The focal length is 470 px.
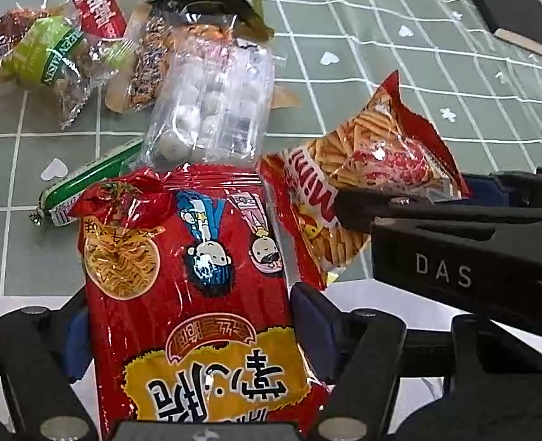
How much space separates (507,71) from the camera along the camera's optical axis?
417 millimetres

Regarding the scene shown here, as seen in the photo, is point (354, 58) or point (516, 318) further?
point (354, 58)

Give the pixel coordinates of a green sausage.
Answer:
(89, 181)

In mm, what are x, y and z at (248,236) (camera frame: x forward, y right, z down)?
(147, -7, 5)

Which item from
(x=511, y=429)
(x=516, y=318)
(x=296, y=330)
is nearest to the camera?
(x=511, y=429)

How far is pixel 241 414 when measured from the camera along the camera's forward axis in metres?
0.12

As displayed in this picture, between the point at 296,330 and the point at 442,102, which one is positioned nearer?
the point at 296,330

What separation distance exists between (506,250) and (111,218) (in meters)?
0.11

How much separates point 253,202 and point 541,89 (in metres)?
0.42

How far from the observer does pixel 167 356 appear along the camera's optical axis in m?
0.12

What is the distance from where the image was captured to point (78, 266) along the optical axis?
219mm

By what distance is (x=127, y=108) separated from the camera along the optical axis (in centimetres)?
27.1

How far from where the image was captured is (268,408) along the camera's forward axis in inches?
4.95

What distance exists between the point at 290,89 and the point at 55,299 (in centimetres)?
20.7

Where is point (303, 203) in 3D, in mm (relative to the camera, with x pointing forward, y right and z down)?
(227, 16, -8)

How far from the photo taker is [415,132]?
0.712 ft

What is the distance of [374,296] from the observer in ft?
0.84

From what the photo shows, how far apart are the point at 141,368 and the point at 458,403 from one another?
0.08 metres

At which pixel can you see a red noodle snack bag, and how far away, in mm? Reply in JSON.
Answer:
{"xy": [197, 313], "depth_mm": 130}
